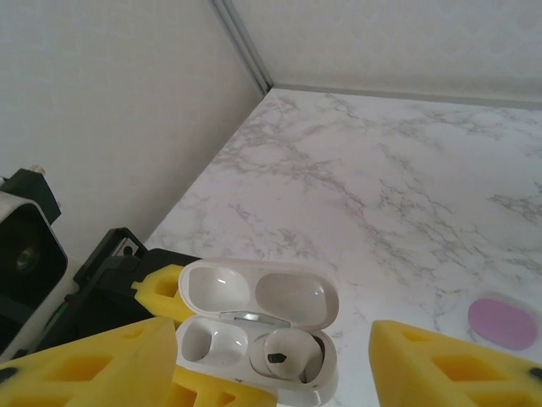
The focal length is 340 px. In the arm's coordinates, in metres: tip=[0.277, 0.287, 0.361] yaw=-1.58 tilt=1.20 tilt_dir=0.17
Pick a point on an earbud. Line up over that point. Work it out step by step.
Earbud: at (289, 354)
Spot straight below the gripper: (302, 356)
Gap right in the image ≈ -0.004 m
Gap up in the image ≈ 0.001 m
Image right, in the arm's axes = (cos(yaw), sin(yaw)) = (cos(-1.58), sin(-1.58)) = (-0.009, -1.000)
Image up, in the arm's axes = (-sin(yaw), cos(yaw)) = (1.000, -0.009)
Move = gap right × image right + gap up × image up = -0.004 × (-0.009, -1.000) + 0.001 × (1.000, -0.009) = (0.001, 0.004) m
New position = tip + move = (0.277, 0.287) + (0.001, 0.004) = (0.278, 0.291) m
Distance to move = √(0.001² + 0.004²) = 0.004 m
Already lined up (within 0.02 m)? 0.004 < 0.02, so yes
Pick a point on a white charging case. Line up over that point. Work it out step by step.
White charging case: at (241, 300)
Spot straight below the gripper: (302, 356)
Gap right in the image ≈ -0.019 m
Gap up in the image ≈ 0.021 m
Image right, in the arm's axes = (cos(yaw), sin(yaw)) = (cos(-1.58), sin(-1.58)) = (-0.009, -1.000)
Image up, in the arm's axes = (-sin(yaw), cos(yaw)) = (1.000, -0.009)
Move = gap right × image right + gap up × image up = -0.019 × (-0.009, -1.000) + 0.021 × (1.000, -0.009) = (0.021, 0.019) m
New position = tip + move = (0.277, 0.287) + (0.021, 0.019) = (0.298, 0.306) m
Distance to move = √(0.021² + 0.019²) = 0.028 m
Already lined up (within 0.02 m)? 0.028 ≥ 0.02, so no
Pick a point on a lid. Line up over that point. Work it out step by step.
Lid: at (283, 294)
Spot straight below the gripper: (302, 356)
Gap right in the image ≈ -0.003 m
Gap up in the image ≈ 0.020 m
Image right, in the arm's axes = (cos(yaw), sin(yaw)) = (cos(-1.58), sin(-1.58)) = (-0.009, -1.000)
Image up, in the arm's axes = (-sin(yaw), cos(yaw)) = (1.000, -0.009)
Move = gap right × image right + gap up × image up = -0.003 × (-0.009, -1.000) + 0.020 × (1.000, -0.009) = (0.020, 0.003) m
New position = tip + move = (0.277, 0.287) + (0.020, 0.003) = (0.297, 0.290) m
Distance to move = √(0.020² + 0.003²) = 0.02022 m
Already lined up (within 0.02 m)? 0.02022 ≥ 0.02, so no
